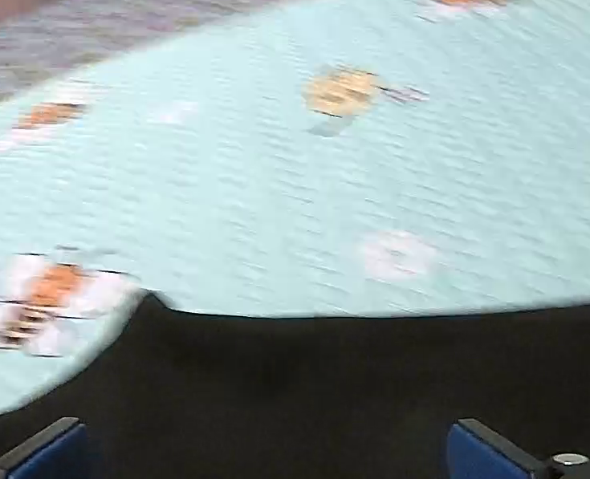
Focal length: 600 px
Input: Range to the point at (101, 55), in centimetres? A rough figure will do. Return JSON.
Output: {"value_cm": 85}
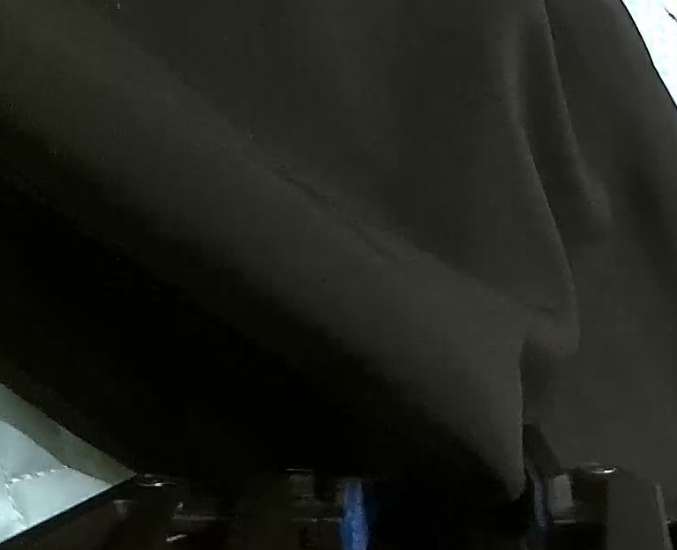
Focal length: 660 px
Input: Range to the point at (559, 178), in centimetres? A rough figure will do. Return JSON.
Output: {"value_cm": 22}
